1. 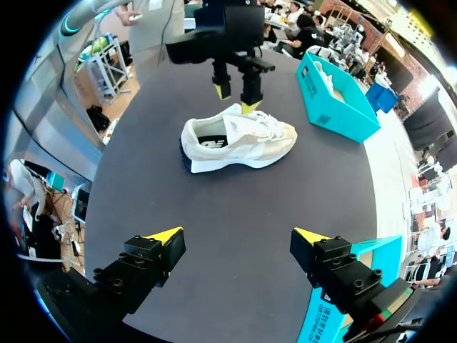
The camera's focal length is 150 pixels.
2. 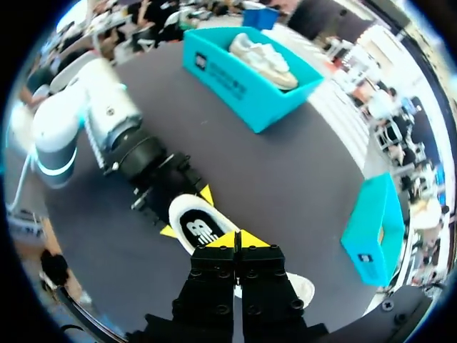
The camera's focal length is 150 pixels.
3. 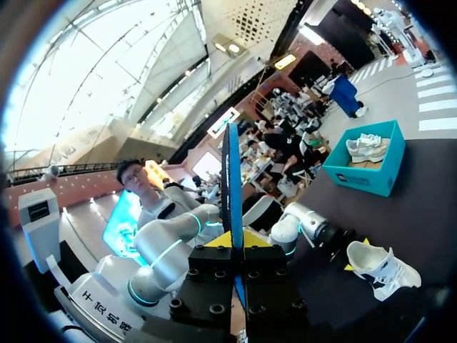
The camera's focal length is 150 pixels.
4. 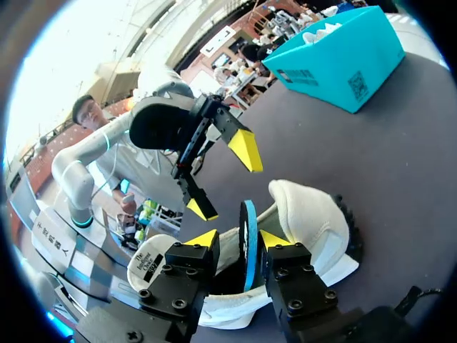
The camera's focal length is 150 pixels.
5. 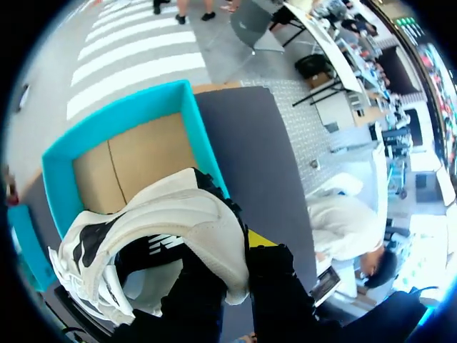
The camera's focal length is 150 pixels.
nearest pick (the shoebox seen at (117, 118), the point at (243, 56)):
shoebox seen at (117, 118)
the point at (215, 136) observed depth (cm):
39.2
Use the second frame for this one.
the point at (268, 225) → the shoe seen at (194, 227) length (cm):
16.2
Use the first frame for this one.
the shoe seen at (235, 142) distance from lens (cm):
27.9
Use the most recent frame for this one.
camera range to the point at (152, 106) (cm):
25.0
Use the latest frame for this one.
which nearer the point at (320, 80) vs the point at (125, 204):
point at (125, 204)
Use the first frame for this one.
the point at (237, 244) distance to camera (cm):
30.3
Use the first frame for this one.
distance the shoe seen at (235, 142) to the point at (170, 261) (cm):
23.6
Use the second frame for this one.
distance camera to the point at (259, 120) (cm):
34.2
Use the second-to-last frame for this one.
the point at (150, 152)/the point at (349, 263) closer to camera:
point at (349, 263)
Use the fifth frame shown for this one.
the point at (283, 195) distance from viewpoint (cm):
47.5
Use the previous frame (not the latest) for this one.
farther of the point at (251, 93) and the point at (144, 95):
point at (251, 93)
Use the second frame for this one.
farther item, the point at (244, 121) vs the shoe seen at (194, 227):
point at (244, 121)
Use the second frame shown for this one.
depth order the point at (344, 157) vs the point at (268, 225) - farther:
point at (344, 157)
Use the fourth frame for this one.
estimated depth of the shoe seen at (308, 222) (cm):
8.1
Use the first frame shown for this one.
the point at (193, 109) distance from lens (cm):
40.7
